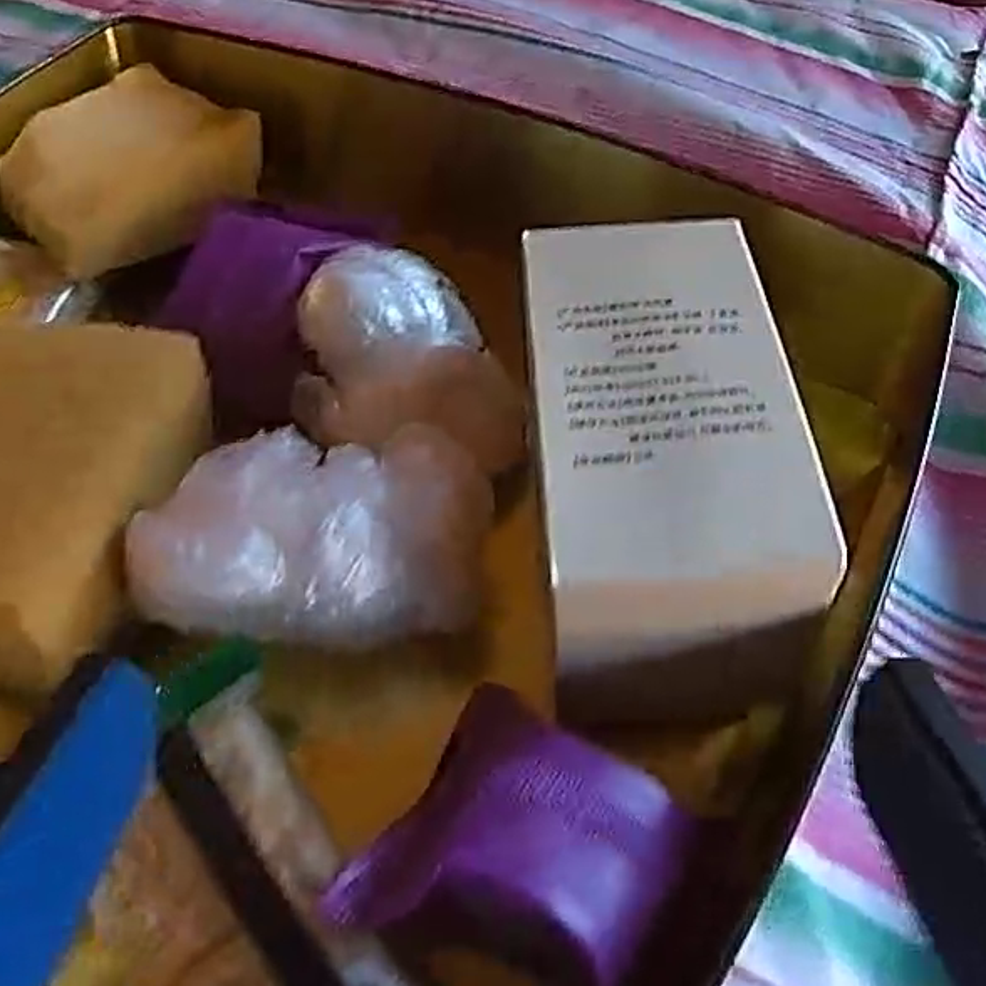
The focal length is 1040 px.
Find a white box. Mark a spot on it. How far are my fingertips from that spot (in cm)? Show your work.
Where the fingertips would meet: at (506, 665), depth ≈ 12.9 cm
White box: at (695, 544), depth ≈ 16.6 cm
Forward = object depth − fingertip depth = 16.6 − 12.9 = 3.7 cm
Right of the fingertips ≈ 3.1 cm
Down from the fingertips ≈ -1.0 cm
Straight-line distance = √(forward² + right² + down²) = √(3.7² + 3.1² + (-1.0)²) = 4.9 cm
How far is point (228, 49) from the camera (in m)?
0.300
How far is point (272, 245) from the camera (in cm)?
25.8
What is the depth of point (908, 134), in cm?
35.2
